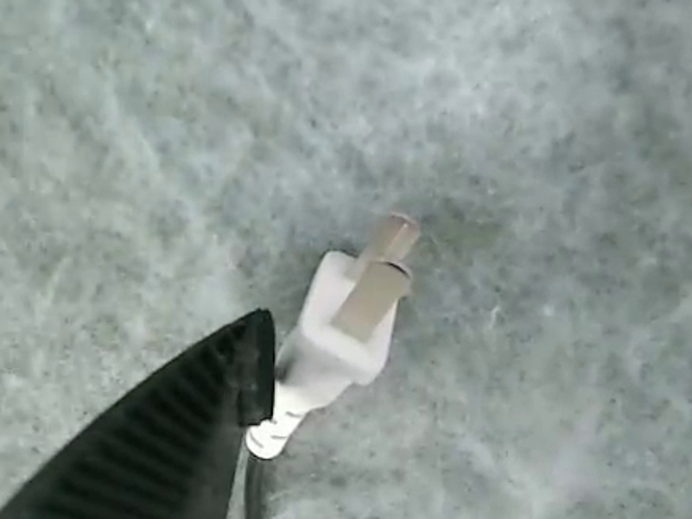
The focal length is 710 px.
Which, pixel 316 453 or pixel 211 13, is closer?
pixel 211 13

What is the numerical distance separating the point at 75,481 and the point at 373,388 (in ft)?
0.205

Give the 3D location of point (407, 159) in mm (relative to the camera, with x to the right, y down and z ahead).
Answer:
(10, -16, 115)

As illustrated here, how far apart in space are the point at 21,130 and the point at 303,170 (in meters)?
0.046

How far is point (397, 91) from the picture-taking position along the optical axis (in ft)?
0.359

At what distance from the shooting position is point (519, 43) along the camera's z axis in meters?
0.105

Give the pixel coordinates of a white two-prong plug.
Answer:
(348,308)

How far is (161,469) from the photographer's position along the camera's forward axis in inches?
3.72

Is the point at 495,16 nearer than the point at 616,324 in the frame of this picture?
Yes

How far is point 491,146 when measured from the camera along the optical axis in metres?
0.114

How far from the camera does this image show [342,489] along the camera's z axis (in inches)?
5.93

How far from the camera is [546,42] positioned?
4.14 inches

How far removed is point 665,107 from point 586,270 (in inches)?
1.20

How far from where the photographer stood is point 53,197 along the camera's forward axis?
0.120 metres

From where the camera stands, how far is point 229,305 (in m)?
0.130

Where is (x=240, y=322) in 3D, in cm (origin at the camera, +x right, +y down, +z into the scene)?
(-1.7, 1.0, 11.9)

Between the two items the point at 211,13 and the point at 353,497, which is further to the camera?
the point at 353,497
